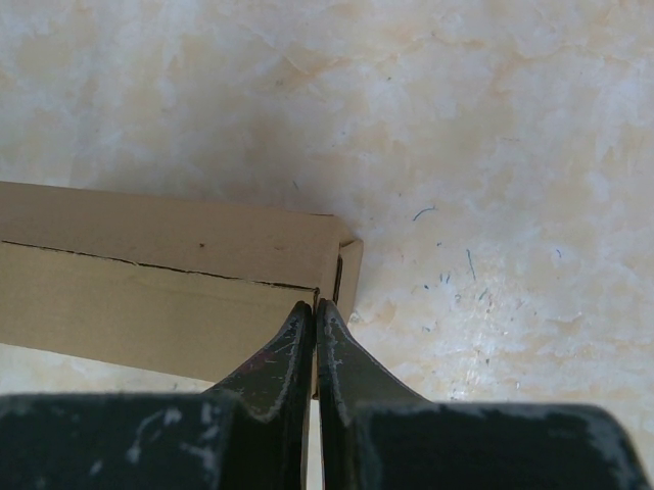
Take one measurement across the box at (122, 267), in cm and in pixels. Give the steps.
Real span ≈ 8.1 cm
Edge pixels: (113, 362), (129, 195)
Apparent span = √((129 - 113)² + (362 - 195)²) = 168 px
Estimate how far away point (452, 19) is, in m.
0.336
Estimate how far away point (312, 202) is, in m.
0.360
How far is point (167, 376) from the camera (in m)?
0.386
